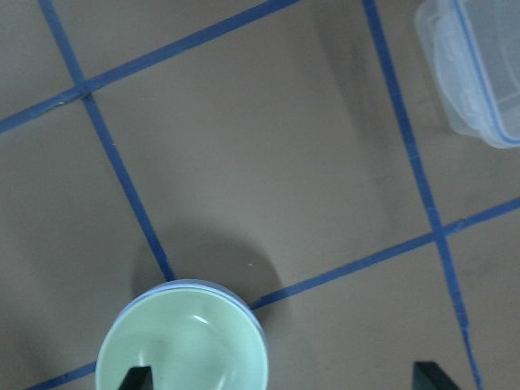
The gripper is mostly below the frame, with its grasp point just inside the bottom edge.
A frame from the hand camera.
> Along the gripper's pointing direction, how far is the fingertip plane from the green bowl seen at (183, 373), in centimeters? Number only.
23.0
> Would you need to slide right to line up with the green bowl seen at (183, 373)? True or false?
false
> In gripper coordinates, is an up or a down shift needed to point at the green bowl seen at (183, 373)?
down
